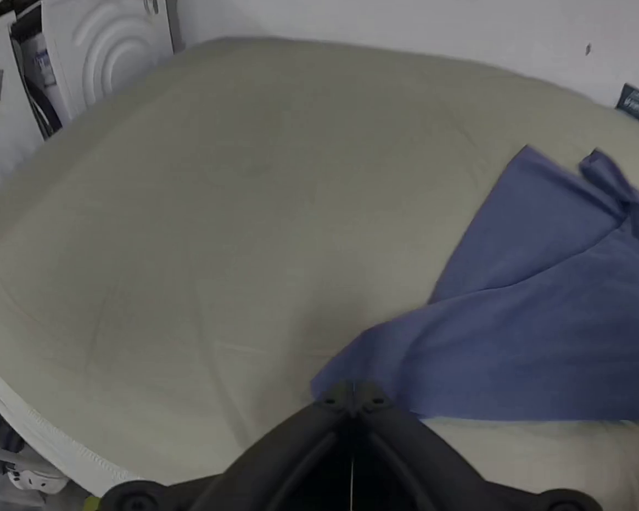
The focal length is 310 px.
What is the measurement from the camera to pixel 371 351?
190mm

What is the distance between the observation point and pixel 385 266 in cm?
25.6

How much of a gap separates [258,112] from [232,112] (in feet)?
0.15

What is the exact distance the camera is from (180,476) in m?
0.15

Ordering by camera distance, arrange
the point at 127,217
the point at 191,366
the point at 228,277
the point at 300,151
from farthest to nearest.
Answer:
the point at 300,151 → the point at 127,217 → the point at 228,277 → the point at 191,366

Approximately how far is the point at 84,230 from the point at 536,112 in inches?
32.76

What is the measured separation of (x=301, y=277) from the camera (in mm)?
251

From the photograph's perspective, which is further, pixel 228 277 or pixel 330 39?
pixel 330 39

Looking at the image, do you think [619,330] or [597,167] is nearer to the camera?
[619,330]

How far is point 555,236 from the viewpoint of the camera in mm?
265

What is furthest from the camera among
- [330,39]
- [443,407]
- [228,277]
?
[330,39]

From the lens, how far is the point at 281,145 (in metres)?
0.39

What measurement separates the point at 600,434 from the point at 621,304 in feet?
0.45

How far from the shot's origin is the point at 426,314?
20.4 centimetres

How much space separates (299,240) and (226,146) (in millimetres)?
208

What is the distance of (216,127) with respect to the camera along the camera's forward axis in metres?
0.43

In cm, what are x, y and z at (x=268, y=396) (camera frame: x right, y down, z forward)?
(-3.5, 9.1, 18.9)

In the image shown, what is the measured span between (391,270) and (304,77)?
0.51 m

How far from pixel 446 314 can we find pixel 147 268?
0.848 ft

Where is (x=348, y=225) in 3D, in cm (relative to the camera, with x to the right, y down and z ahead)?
(2.7, -2.8, 28.9)

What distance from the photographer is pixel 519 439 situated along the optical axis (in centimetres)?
15.5

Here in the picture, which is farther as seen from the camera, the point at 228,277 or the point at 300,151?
the point at 300,151

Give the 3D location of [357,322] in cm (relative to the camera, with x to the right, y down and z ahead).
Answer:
(2.7, 4.9, 22.3)
